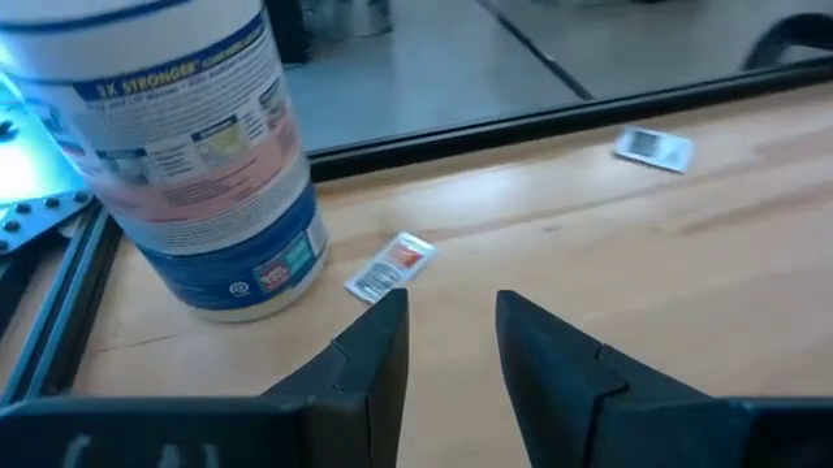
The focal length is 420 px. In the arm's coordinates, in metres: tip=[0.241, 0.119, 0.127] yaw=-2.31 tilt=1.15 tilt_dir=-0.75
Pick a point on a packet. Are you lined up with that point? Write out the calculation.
Packet: at (389, 268)
Spot straight below the gripper: below the image
Gap right in the image ≈ -0.028 m
Gap up in the image ≈ 0.129 m
Image right, in the arm's axes = (cos(yaw), sin(yaw)) = (cos(-2.31), sin(-2.31)) = (-0.674, -0.739)
Image up, in the arm's axes = (-sin(yaw), cos(yaw)) = (0.739, -0.674)
Move = gap right × image right + gap up × image up = -0.028 × (-0.674, -0.739) + 0.129 × (0.739, -0.674) = (0.114, -0.066) m
Target = tip + move = (0.241, 0.119) + (0.114, -0.066) = (0.355, 0.053) m
Length of the move = √(0.114² + (-0.066)²) = 0.132 m
Lined up (within 0.02 m)? 0.132 ≥ 0.02, so no
